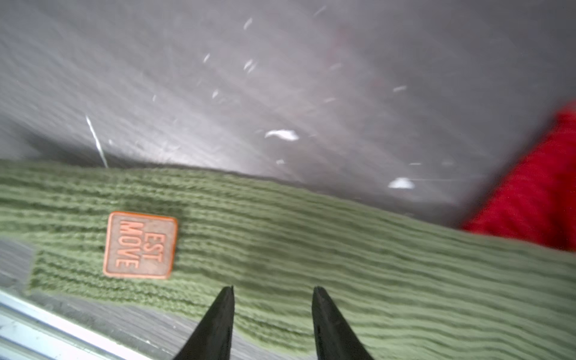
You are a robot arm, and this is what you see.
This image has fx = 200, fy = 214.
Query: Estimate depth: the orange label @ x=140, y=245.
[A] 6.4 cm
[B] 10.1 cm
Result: [B]
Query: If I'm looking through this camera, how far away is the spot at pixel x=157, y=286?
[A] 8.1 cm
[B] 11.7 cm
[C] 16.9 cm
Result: [B]
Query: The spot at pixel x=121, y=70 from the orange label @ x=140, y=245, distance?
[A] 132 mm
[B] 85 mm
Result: [B]
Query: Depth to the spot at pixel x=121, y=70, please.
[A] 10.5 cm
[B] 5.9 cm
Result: [A]
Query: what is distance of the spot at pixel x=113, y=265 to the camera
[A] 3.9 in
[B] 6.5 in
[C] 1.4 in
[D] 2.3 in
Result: [A]
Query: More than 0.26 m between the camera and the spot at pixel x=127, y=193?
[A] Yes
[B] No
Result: [B]
